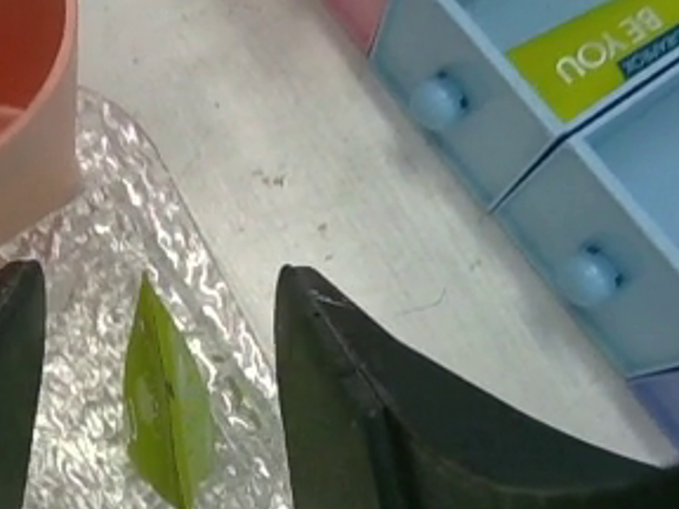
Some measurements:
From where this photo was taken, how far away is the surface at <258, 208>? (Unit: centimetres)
Maybe 34.5 centimetres.
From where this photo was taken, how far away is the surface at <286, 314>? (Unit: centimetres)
Maybe 13.9 centimetres.
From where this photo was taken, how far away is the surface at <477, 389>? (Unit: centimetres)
Maybe 9.8 centimetres.
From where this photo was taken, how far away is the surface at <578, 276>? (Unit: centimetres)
Maybe 31.2 centimetres.
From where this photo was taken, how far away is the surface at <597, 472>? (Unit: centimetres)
Maybe 7.6 centimetres.
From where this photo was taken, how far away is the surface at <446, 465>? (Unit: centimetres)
Maybe 7.4 centimetres.
